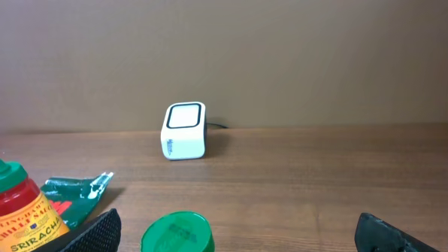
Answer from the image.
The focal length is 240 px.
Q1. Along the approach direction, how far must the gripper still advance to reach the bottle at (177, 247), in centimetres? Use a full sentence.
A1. Along the tool axis, the bottle at (177, 247) sits beyond the tool tip by 8 centimetres.

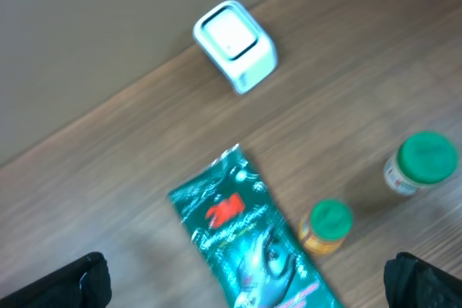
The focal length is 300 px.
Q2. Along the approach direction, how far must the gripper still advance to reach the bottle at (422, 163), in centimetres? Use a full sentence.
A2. Along the tool axis, the bottle at (422, 163) sits beyond the tool tip by 26 centimetres.

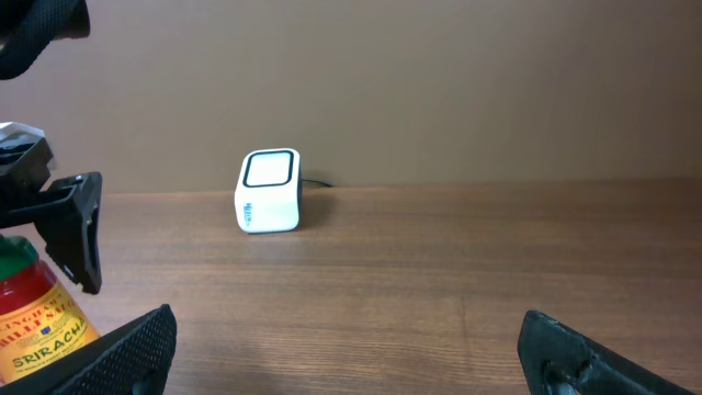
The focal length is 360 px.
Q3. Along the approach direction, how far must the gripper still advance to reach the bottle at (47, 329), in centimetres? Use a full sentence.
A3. Along the tool axis, the bottle at (47, 329) sits beyond the tool tip by 10 centimetres.

